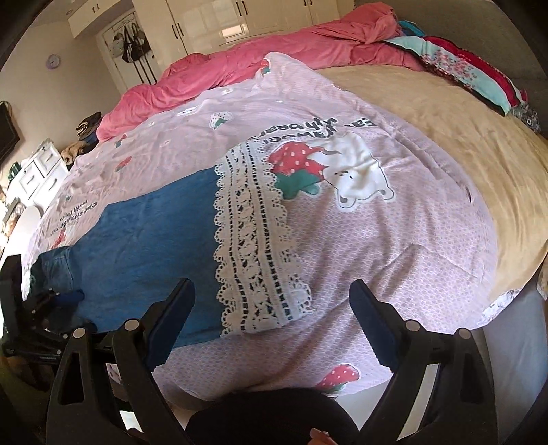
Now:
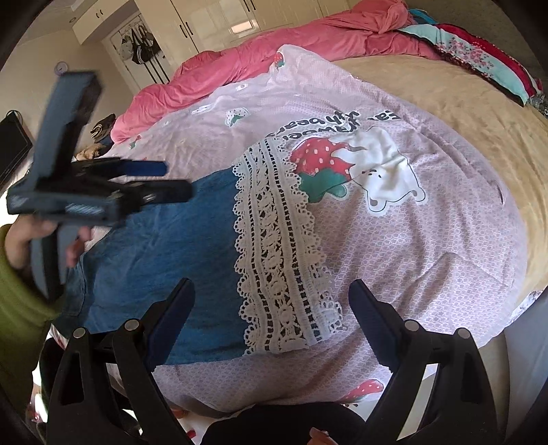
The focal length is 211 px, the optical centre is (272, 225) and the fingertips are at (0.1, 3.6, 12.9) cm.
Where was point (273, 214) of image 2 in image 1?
[250, 208]
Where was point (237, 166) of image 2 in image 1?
[219, 166]
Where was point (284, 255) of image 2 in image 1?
[258, 243]
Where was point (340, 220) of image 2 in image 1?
[312, 214]
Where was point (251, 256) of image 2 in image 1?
[229, 245]
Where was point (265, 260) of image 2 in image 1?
[242, 248]
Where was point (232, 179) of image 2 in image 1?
[214, 178]
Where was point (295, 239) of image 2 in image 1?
[268, 229]
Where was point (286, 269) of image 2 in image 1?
[260, 255]
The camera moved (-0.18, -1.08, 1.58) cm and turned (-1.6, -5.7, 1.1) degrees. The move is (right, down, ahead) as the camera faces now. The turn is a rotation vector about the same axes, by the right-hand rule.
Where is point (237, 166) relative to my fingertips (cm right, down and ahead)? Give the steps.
Match in image 1: (219, 166)
Lens distortion: small
Without the rotation = (219, 166) rotated by (1.6, 5.7, -1.1) degrees = (239, 162)
Disparity in y = 162 − 166 = -4 px, too small to triangulate
Estimated depth ≈ 23.4 cm
Right of the camera ≈ -4.0 cm
Down from the camera ≈ -6.8 cm
Offset = (right, down, depth) − fingertips = (-4.0, -6.8, 23.4) − (0.1, 3.6, 12.9) = (-4.1, -10.4, 10.5) cm
Between the fingers? no
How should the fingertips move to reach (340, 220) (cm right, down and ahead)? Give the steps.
Match in image 1: (312, 214)
Lens distortion: small
Without the rotation = (312, 214) rotated by (1.6, 5.7, -1.1) degrees = (334, 207)
Disparity in y = 207 − 220 = -13 px
Pixels from centre = 207 − 225 = -18 px
Depth = (focal length × move down − pixels from centre × move ahead) ÷ disparity = (211 × (-1.08) − (-18) × 1.58) ÷ (-13) = (-227.88 − (-28.44)) ÷ (-13) = -199.44 ÷ (-13) = 15.3 cm
Right of the camera ≈ 5.2 cm
Down from the camera ≈ -0.4 cm
Offset = (right, down, depth) − fingertips = (5.2, -0.4, 15.3) − (0.1, 3.6, 12.9) = (5.1, -4.0, 2.4) cm
Between the fingers? no
